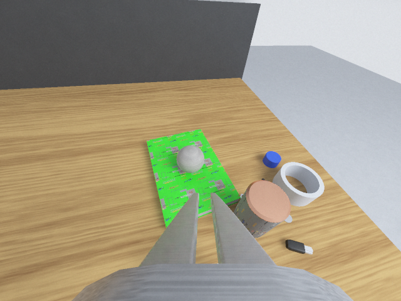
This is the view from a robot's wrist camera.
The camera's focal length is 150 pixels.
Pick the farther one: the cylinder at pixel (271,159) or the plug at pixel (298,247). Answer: cylinder
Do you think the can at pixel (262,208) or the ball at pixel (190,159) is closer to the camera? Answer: can
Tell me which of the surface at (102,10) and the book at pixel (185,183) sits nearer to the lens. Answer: book at pixel (185,183)
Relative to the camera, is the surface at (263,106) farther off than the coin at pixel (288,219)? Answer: Yes
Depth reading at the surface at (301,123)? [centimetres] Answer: 196.9
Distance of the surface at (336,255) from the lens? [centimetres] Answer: 30.0
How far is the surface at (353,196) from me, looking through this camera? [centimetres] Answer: 130.4
